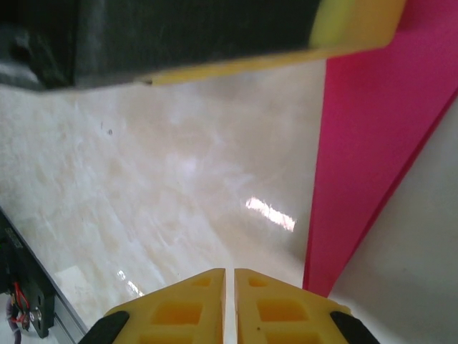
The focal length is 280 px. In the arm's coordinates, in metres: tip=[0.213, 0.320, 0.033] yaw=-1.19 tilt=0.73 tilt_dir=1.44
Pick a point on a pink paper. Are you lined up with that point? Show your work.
Pink paper: at (388, 96)
Spot straight below the gripper: (266, 258)
Gap right in the image ~ 0.040 m
Gap up in the image ~ 0.058 m
Image right, in the arm's axes = (cos(yaw), sin(yaw)) = (cos(-1.19), sin(-1.19)) = (0.372, -0.928)
Image up, in the arm's axes = (-sin(yaw), cos(yaw)) = (0.928, 0.372)
Move = gap right * image right + gap up * image up = 0.040 * (0.372, -0.928) + 0.058 * (0.928, 0.372) = (0.069, -0.016) m
Goal = tip + move = (0.213, 0.320) + (0.069, -0.016) = (0.282, 0.304) m
Length of the move = sqrt(0.069**2 + (-0.016)**2) = 0.071 m
Lined up (within 0.02 m)? 0.071 >= 0.02, so no
